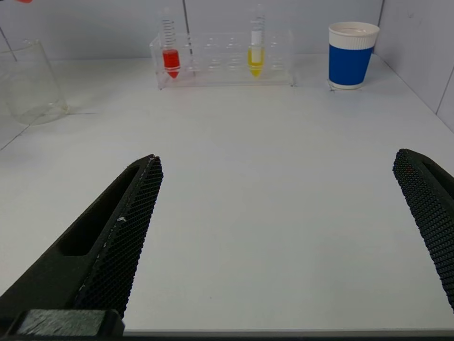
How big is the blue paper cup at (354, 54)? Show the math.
True span ≈ 10.9 cm
Edge pixels: (354, 22), (354, 88)
Span in pixels = 88 − 22 = 66 px
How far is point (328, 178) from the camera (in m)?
0.336
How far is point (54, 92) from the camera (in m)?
0.447
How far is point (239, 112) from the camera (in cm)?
46.1
